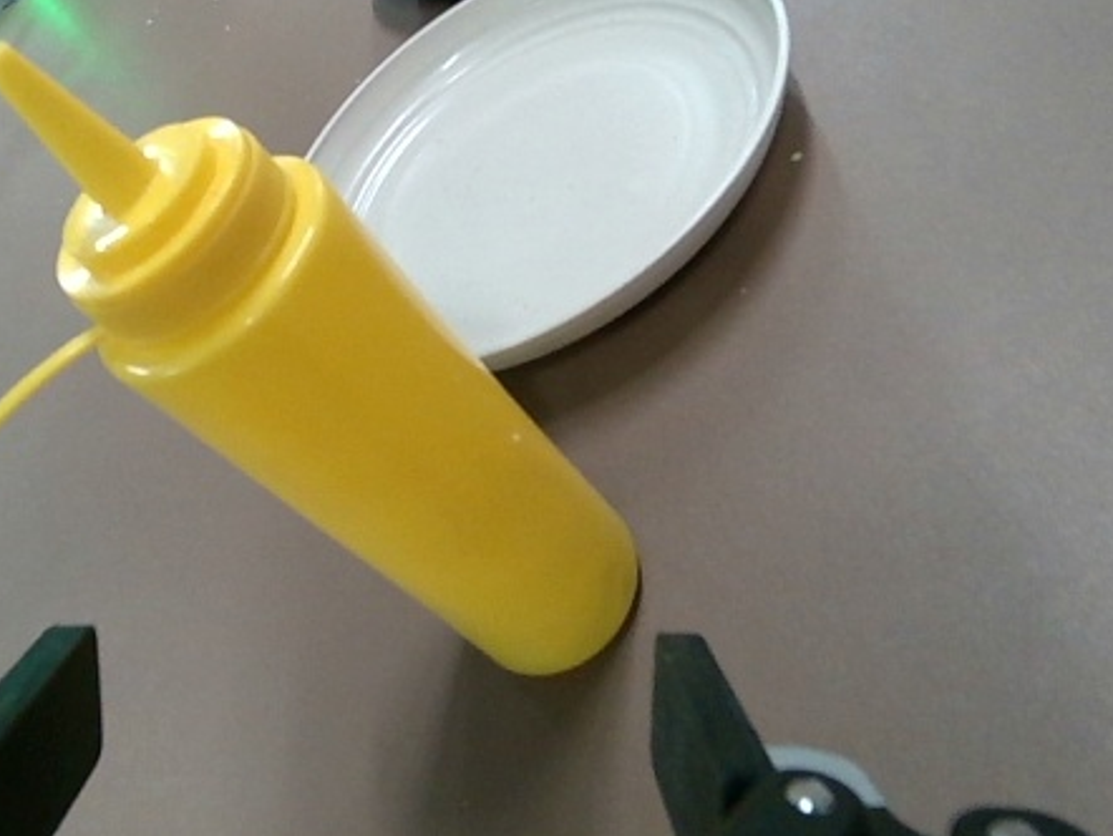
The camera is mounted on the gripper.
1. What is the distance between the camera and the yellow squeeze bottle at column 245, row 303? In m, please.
0.143 m.
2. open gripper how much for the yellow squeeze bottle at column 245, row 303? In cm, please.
4.5 cm.
